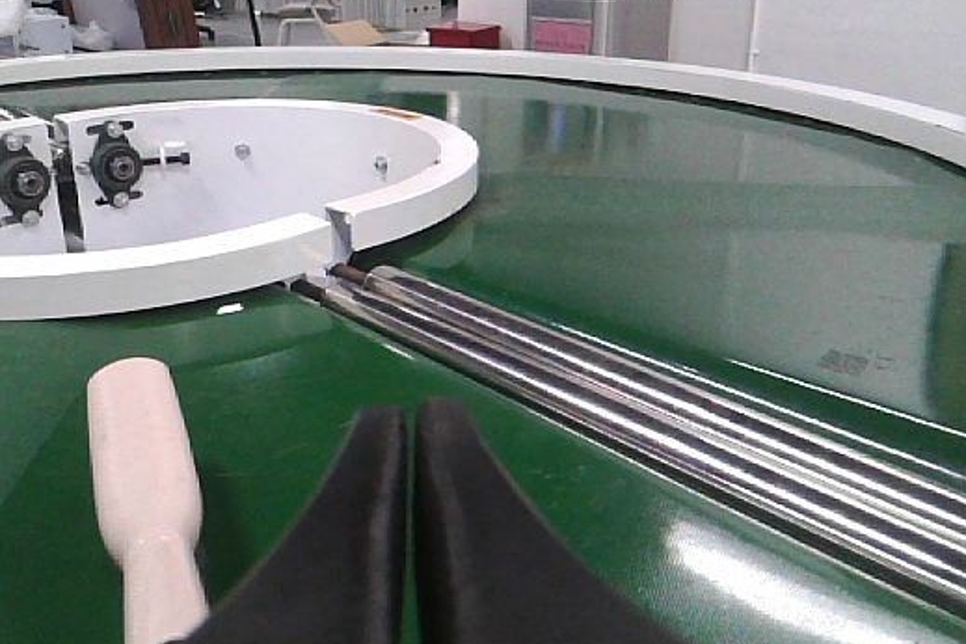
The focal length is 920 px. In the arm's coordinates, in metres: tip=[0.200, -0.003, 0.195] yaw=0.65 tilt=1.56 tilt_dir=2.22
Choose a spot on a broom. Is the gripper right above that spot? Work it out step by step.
Broom: at (144, 475)
Spot straight below the gripper: (403, 470)
Offset right in the image ≈ -0.098 m
Offset up in the image ≈ 0.199 m
Image right, in the arm's axes = (cos(yaw), sin(yaw)) = (cos(0.65), sin(0.65)) = (0.796, 0.605)
Image up, in the arm's axes = (-sin(yaw), cos(yaw)) = (-0.605, 0.796)
Move = offset right × image right + offset up × image up = -0.098 × (0.796, 0.605) + 0.199 × (-0.605, 0.796) = (-0.198, 0.099) m
New position = tip + move = (0.200, -0.003) + (-0.198, 0.099) = (0.002, 0.096) m
Length of the move = √((-0.198)² + 0.099²) = 0.221 m
Lined up (within 0.02 m)? 0.221 ≥ 0.02, so no
